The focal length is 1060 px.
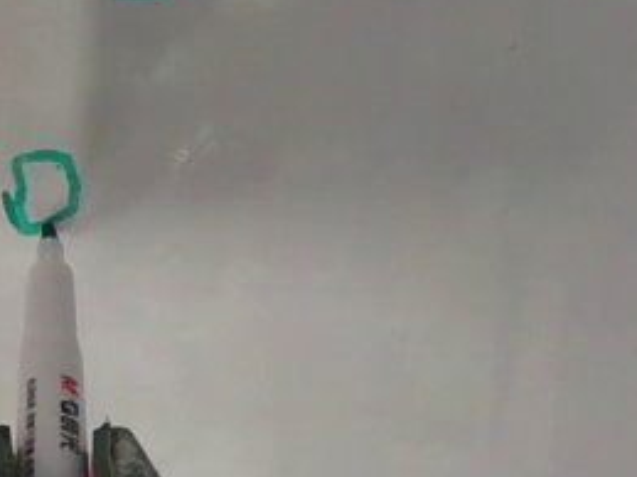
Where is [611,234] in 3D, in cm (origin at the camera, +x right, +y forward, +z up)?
(4.9, 20.3, 0.0)

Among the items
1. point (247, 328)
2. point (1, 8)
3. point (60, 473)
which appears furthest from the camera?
point (247, 328)

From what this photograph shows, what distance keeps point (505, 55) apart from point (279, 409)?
87 mm

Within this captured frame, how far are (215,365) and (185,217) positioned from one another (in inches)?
1.50

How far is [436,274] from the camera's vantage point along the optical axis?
205 millimetres

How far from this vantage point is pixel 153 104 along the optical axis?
0.176 metres

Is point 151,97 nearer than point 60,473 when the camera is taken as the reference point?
No

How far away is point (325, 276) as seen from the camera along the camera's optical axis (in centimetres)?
20.3

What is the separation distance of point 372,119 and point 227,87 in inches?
0.97

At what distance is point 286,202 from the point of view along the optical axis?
191 mm

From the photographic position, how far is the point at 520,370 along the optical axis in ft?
0.731

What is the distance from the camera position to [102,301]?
202mm

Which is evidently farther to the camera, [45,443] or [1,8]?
[1,8]

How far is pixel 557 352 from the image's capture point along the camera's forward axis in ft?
0.722

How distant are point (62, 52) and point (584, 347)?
0.116m

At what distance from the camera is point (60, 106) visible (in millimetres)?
174

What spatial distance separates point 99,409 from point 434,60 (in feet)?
0.328

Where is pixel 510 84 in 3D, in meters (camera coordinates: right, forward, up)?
(0.029, 0.181, 0.024)

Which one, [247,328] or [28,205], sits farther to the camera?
[247,328]

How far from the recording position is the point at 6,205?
0.186 m

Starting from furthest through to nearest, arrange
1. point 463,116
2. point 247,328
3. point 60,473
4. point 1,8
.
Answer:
point 247,328
point 463,116
point 1,8
point 60,473

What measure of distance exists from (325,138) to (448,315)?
0.048 m

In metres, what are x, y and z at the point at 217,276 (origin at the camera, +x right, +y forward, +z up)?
(-0.019, 0.201, -0.007)
